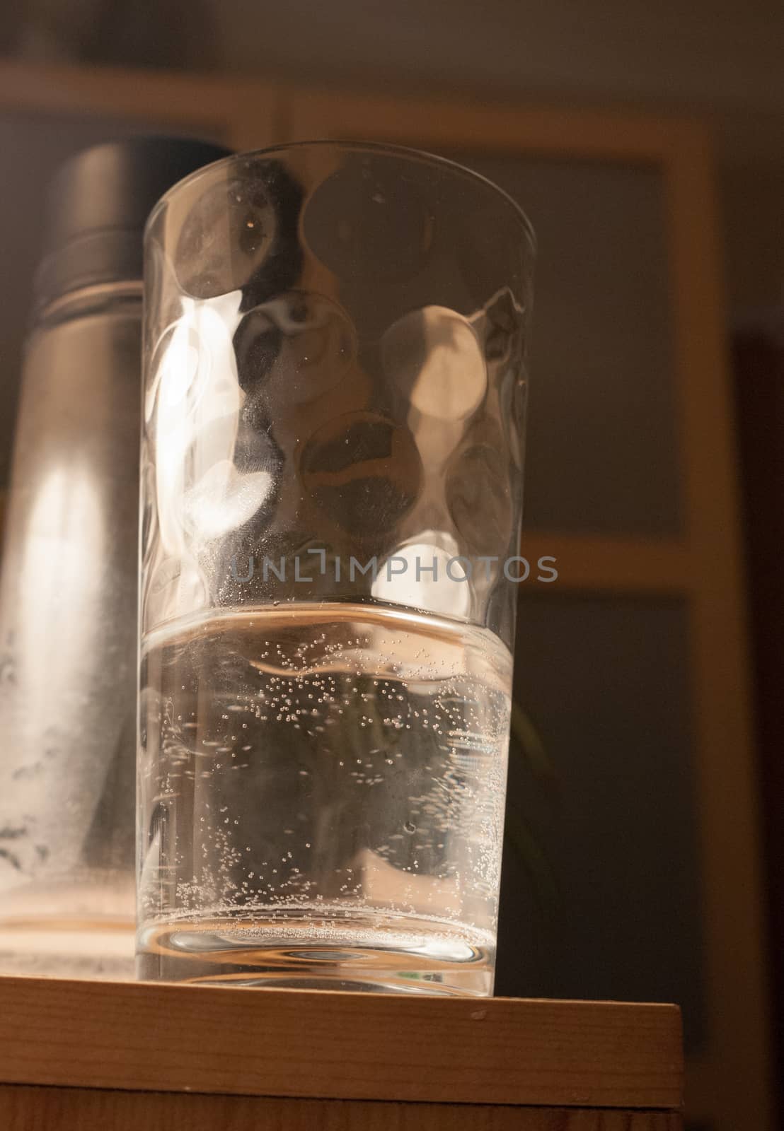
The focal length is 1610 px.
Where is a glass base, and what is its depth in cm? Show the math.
Pixel: (320, 953)
Edges: (141, 949), (494, 956)
Size in the image = √((494 - 141)² + (956 - 949)²) = 353 px
Real size ≈ 5.8 cm
Depth = focal length · real size / size in the image = 1610 · 5.8 / 353 = 26.5 cm
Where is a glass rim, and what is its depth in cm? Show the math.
Pixel: (361, 148)
Edges: (171, 186), (514, 199)
Size in the image = √((514 - 171)² + (199 - 186)²) = 343 px
Real size ≈ 6.3 cm
Depth = focal length · real size / size in the image = 1610 · 6.3 / 343 = 29.6 cm
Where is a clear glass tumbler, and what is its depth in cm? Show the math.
Pixel: (327, 570)
Edges: (314, 984), (341, 150)
Size in the image = √((341 - 314)² + (984 - 150)²) = 834 px
Real size ≈ 14.5 cm
Depth = focal length · real size / size in the image = 1610 · 14.5 / 834 = 28.0 cm
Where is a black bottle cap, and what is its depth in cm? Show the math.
Pixel: (110, 209)
Edges: (35, 305), (175, 137)
Size in the image = √((175 - 35)² + (305 - 137)²) = 219 px
Real size ≈ 4.9 cm
Depth = focal length · real size / size in the image = 1610 · 4.9 / 219 = 36.0 cm
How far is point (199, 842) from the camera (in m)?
0.269
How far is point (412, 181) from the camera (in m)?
0.291
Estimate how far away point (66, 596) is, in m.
0.333
